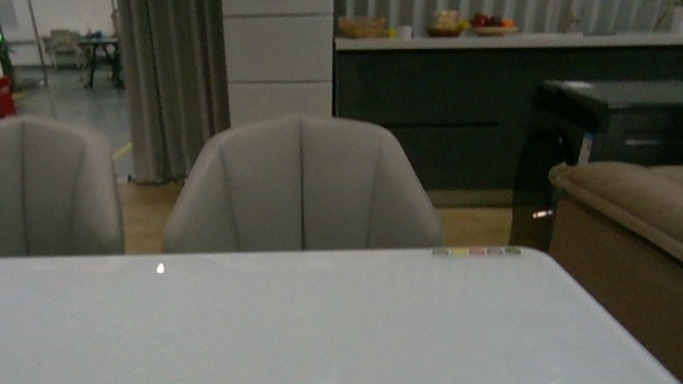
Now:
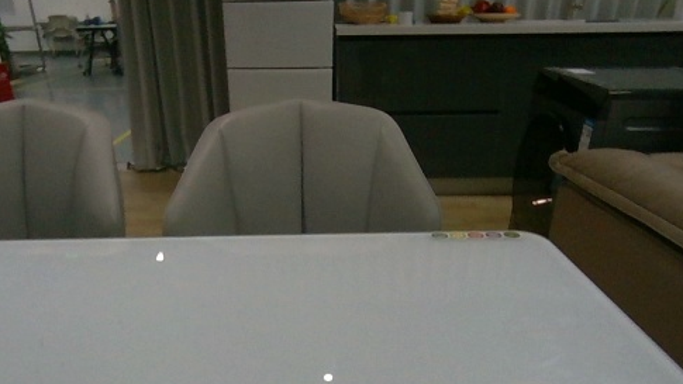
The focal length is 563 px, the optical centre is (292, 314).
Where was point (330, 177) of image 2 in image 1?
[330, 193]
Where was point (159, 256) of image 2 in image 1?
[159, 271]
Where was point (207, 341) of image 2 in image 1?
[206, 362]
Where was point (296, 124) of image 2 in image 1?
[296, 140]
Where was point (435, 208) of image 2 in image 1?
[436, 224]
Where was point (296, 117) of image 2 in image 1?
[296, 133]
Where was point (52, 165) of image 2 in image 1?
[52, 181]
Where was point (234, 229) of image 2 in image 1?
[234, 246]
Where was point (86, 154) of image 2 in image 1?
[86, 170]
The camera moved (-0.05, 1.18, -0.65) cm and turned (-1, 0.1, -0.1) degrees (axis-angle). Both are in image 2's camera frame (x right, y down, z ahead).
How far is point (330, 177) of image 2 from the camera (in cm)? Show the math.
Match in image 1: (330, 193)
Lens distortion: small
Corrected for the turn = (330, 193) rotated by (1, -0.1, 0.1) degrees = (329, 183)
Parallax in y = 183 - 177 = 6 px, too small to triangulate
Depth by eye ≈ 101.7 cm
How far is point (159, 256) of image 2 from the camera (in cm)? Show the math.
Match in image 1: (159, 271)
Lens distortion: small
Corrected for the turn = (159, 271) rotated by (1, -0.1, 0.1) degrees = (158, 261)
Parallax in y = 261 - 256 = 5 px, too small to triangulate
Depth by eye ≈ 84.8 cm
